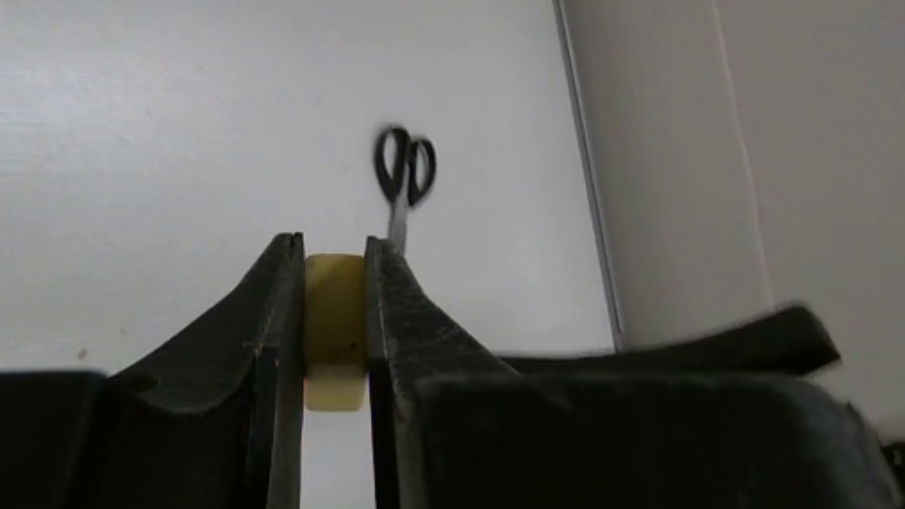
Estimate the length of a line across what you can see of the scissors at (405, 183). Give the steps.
Physical size ≈ 9.8 cm
Edge pixels: (405, 129), (405, 250)
Size in pixels = 250 − 129 = 121 px
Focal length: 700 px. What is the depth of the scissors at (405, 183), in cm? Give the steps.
Distance = focal length × physical size ÷ size in pixels = 700 × 9.8 ÷ 121 = 56.7 cm
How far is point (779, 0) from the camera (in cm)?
69.1
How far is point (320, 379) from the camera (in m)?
0.12
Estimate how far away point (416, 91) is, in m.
0.60
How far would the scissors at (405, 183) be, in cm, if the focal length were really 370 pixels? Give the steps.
Distance = focal length × physical size ÷ size in pixels = 370 × 9.8 ÷ 121 = 30.0 cm
